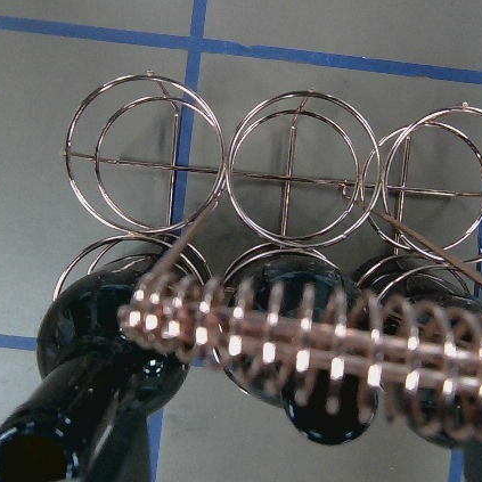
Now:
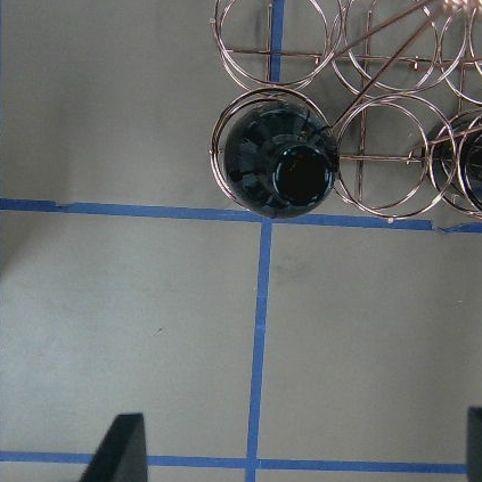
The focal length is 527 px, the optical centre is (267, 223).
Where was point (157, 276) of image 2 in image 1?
hidden
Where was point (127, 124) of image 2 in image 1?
[2, 241]
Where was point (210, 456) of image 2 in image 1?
out of view
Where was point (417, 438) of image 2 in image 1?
out of view
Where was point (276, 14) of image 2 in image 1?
[184, 123]
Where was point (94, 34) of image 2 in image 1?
out of view
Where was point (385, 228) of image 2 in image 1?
hidden
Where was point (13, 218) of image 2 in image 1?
out of view
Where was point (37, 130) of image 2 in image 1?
out of view
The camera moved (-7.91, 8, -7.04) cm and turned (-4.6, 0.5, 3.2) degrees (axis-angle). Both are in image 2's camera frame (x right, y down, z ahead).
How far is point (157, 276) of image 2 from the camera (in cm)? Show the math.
In image 1: hidden, so can't triangulate
Depth by eye ≈ 48.2 cm
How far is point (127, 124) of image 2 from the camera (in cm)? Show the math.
In image 1: (2, 241)
Lens distortion: small
Corrected for the turn = (2, 241) rotated by (4.6, -0.5, -3.2) degrees = (-3, 214)
Disparity in x = -3 − 127 = -130 px
Pixels from centre = -3 − 267 = -270 px
Depth = (focal length × move right − pixels from centre × move ahead) ÷ disparity = (527 × (-7.91) − (-270) × (-7.04)) ÷ (-130) = (-4168.57 − 1900.8) ÷ (-130) = -6069.37 ÷ (-130) = 46.7 cm
